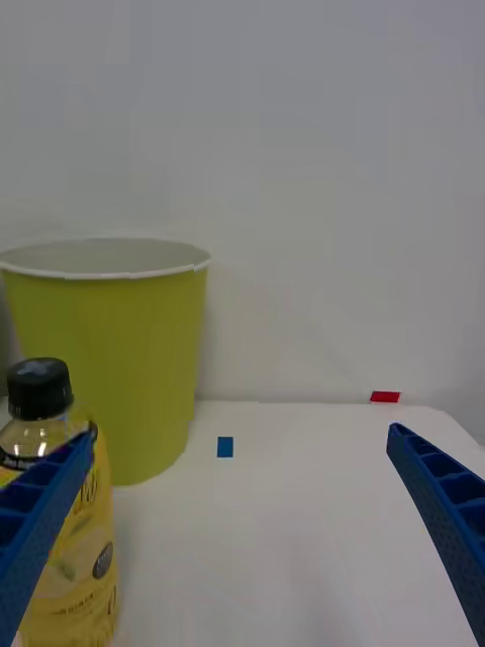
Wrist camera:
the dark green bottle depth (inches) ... dark green bottle not visible
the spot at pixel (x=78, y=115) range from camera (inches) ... 16.6
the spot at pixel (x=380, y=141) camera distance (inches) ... 18.0
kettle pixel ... not found
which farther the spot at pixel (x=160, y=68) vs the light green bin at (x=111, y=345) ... spot at pixel (x=160, y=68)
